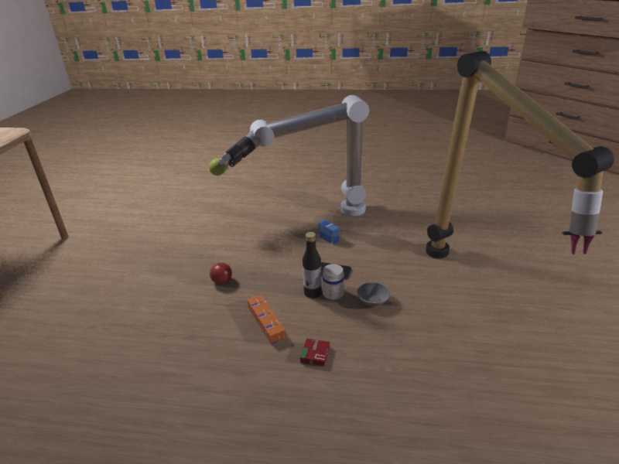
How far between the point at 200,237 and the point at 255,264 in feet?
1.049

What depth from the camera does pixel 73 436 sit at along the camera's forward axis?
108.4 cm

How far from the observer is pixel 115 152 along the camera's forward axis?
265.0cm

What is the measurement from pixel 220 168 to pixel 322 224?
441 millimetres

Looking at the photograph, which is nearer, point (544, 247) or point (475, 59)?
point (475, 59)

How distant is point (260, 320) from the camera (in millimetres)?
1353

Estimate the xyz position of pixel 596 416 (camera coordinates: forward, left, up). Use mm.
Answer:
(1081, -691, -444)

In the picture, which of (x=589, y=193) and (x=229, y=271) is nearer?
(x=589, y=193)

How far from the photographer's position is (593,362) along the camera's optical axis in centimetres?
121.9

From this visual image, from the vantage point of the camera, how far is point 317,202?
2045 millimetres

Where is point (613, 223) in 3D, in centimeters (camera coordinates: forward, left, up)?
(180.5, -121.9, 3.3)

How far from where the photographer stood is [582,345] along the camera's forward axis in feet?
4.173

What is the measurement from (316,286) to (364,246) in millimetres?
350

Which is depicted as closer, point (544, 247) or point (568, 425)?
point (568, 425)

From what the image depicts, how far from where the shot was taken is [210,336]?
135.0cm

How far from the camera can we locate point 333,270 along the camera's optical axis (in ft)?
4.731

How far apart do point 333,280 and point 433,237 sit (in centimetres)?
43.6

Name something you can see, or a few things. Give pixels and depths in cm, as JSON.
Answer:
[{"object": "bottle", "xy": [312, 268], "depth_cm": 141.8}, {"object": "box", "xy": [266, 319], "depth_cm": 135.4}, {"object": "jar", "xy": [333, 281], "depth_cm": 142.6}, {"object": "bowl", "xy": [373, 293], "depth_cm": 148.4}]
